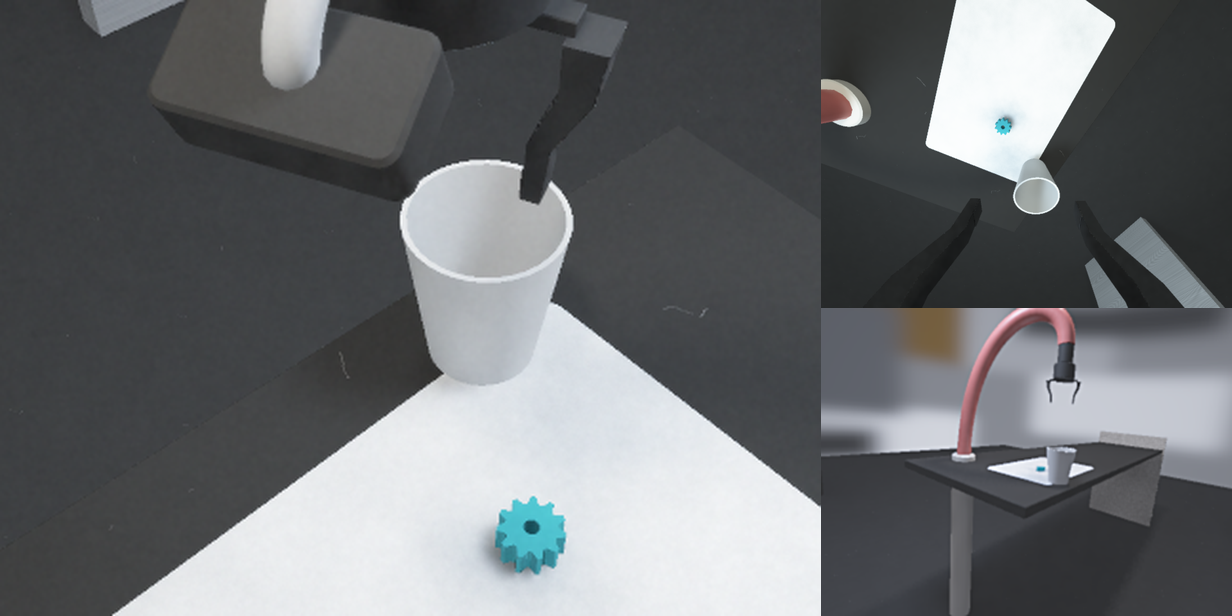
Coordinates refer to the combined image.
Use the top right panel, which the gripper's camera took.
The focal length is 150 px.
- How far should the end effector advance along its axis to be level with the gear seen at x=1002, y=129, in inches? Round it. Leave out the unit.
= 9
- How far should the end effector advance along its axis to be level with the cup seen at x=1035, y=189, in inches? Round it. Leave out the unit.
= 8
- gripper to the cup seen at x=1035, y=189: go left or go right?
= right
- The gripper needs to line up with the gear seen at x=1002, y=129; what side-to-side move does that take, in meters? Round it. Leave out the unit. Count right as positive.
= -0.06
